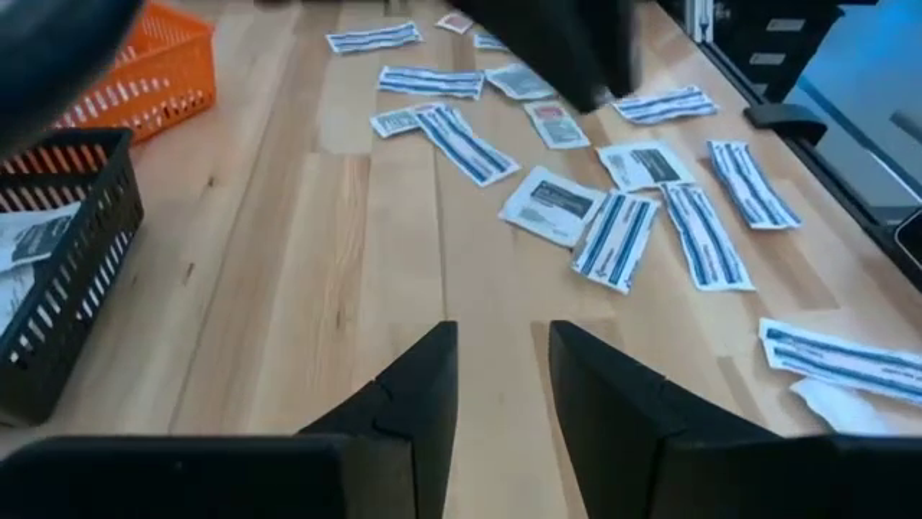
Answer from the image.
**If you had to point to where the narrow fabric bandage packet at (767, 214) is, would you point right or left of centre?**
Right.

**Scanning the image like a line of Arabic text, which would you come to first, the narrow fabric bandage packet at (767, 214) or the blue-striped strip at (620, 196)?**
The narrow fabric bandage packet.

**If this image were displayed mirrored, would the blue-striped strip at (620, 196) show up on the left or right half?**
Left.

